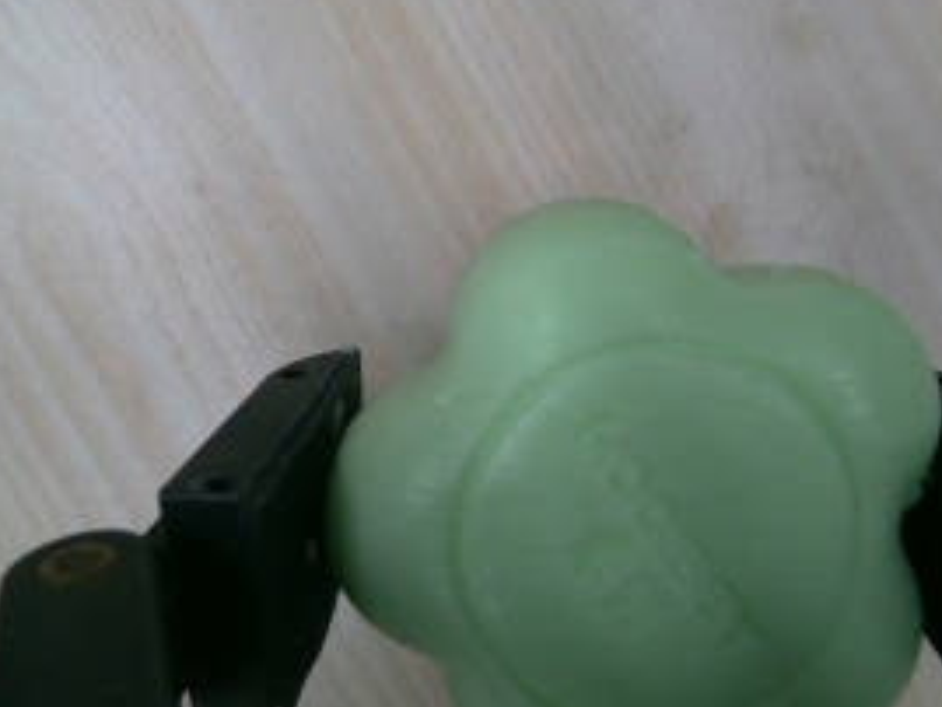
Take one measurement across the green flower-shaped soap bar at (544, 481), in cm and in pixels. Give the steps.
Real size ≈ 5.1 cm
Endpoints: (334, 481), (919, 481)
Apparent size = 919 - 334 = 585 px
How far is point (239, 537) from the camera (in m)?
0.07
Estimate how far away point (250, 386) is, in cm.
11.6
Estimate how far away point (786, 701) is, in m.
0.06
